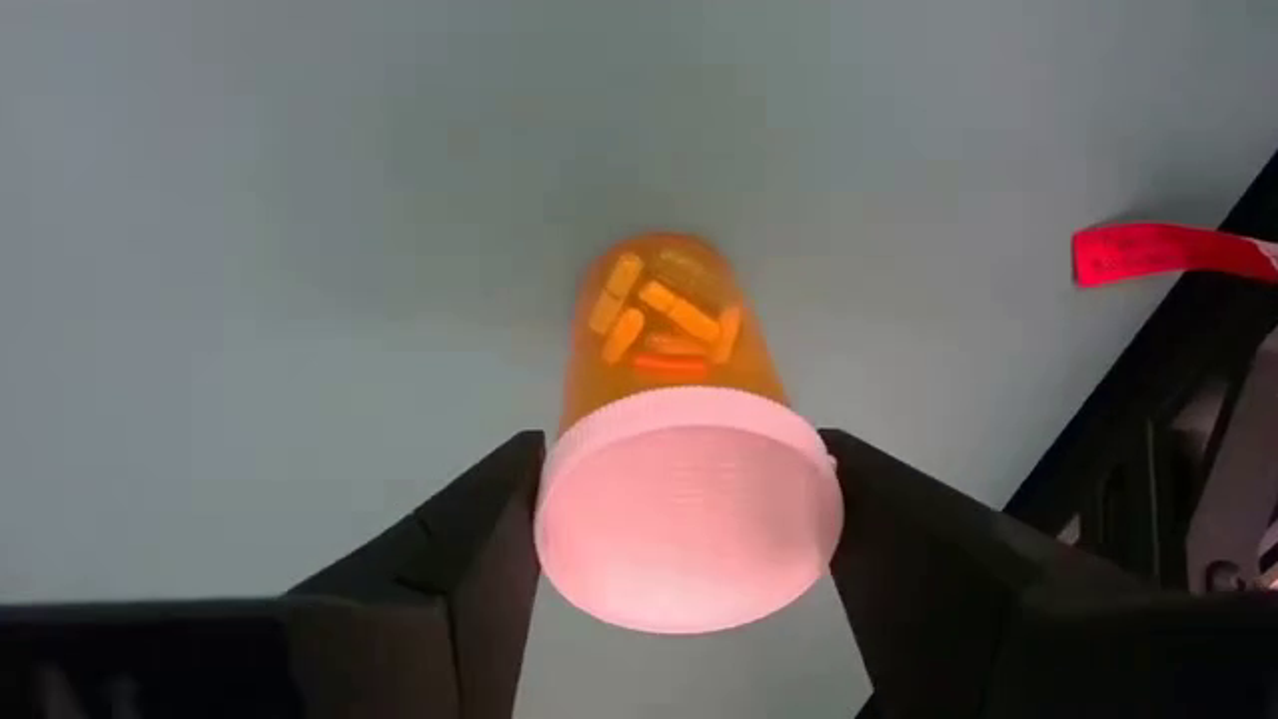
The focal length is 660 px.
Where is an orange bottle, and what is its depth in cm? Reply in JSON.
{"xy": [689, 506], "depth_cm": 8.9}
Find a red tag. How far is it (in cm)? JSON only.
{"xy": [1121, 250], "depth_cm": 13.3}
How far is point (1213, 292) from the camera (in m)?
0.132
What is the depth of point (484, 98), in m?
0.121
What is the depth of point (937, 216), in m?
0.132
